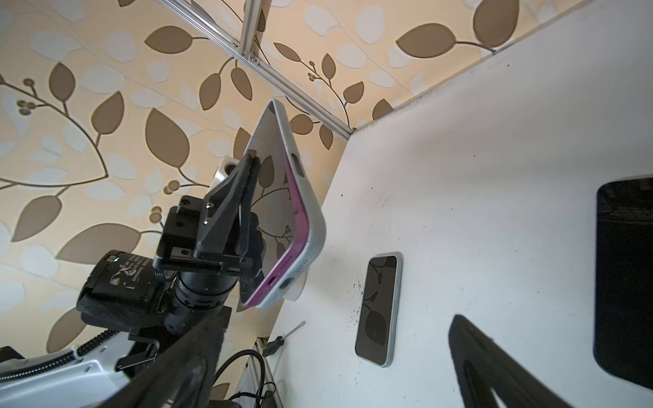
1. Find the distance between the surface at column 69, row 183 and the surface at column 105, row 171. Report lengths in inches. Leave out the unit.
2.8
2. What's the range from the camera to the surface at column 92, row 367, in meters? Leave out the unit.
0.237
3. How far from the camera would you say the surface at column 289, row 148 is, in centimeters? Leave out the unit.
14.7
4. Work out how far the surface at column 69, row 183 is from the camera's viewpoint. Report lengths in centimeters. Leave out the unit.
54.5
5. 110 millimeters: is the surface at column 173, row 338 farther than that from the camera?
yes
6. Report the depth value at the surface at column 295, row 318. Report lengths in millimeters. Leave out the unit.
588
